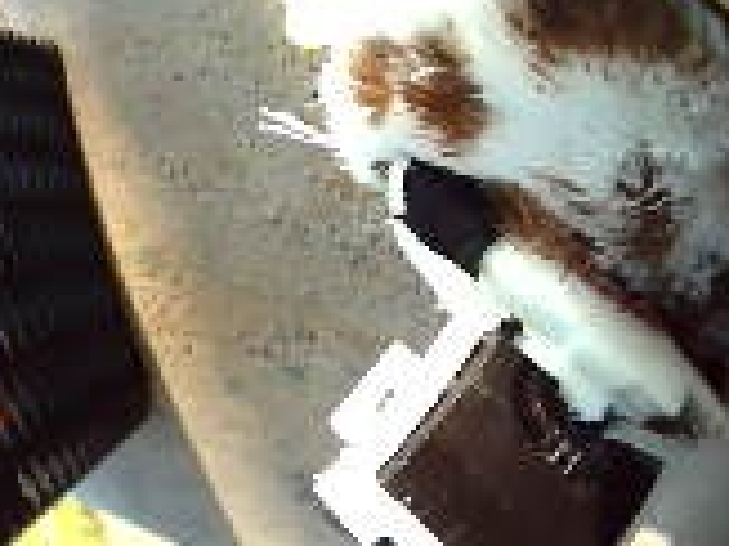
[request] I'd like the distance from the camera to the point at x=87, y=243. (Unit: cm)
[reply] That's 16.1 centimeters.
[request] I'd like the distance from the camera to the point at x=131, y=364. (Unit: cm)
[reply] That's 17.5 centimeters.
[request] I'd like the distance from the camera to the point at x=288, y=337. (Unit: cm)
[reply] That's 16.8 centimeters.
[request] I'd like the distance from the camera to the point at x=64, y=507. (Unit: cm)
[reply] That's 110.2 centimeters.
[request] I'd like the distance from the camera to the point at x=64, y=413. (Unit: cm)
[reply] That's 11.4 centimeters.
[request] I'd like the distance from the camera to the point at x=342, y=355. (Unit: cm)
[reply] That's 16.5 centimeters.
